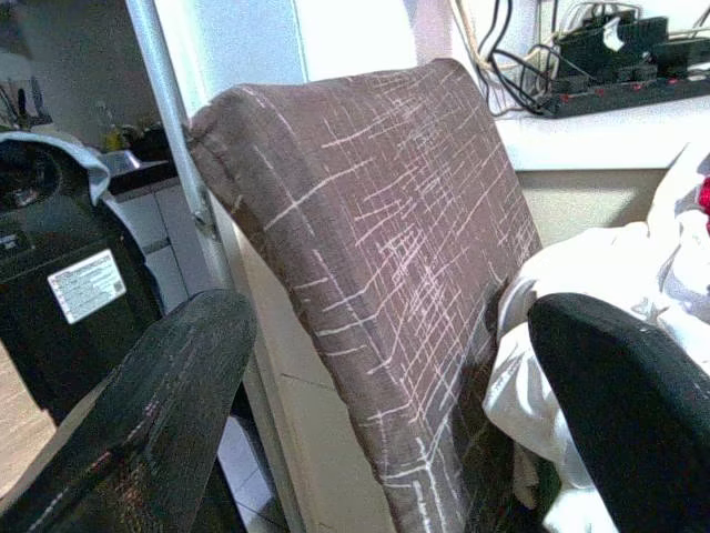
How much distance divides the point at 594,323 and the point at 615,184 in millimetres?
454

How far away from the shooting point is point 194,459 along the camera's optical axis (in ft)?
0.237

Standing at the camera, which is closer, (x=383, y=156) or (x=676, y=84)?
(x=383, y=156)

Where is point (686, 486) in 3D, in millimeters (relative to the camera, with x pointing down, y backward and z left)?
(29, -60, -45)

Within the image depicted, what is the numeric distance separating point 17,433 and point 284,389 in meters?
0.275

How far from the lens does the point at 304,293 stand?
0.248m

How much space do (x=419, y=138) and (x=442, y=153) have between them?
0.030m

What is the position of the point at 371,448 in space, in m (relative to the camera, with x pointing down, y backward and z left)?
(0.106, -0.269, -0.009)

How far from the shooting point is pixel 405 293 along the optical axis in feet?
0.957

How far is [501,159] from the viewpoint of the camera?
459mm

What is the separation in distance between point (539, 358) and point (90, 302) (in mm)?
402

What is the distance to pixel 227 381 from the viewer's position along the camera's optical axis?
0.088 meters

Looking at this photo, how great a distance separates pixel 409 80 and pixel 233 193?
20.9 cm

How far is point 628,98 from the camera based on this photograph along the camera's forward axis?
588 mm

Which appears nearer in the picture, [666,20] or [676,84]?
[676,84]

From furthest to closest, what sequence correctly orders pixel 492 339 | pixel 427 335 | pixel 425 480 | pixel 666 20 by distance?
pixel 666 20 → pixel 492 339 → pixel 427 335 → pixel 425 480

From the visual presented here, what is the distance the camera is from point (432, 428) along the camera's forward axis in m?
0.275

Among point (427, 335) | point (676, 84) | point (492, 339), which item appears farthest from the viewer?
point (676, 84)

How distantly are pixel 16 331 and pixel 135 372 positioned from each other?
0.360 metres

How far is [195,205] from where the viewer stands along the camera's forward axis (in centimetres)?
46.5

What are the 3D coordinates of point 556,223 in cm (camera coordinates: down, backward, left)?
(-5.5, -50.1, -22.7)

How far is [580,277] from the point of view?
326mm

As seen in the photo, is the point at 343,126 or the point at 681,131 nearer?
the point at 343,126
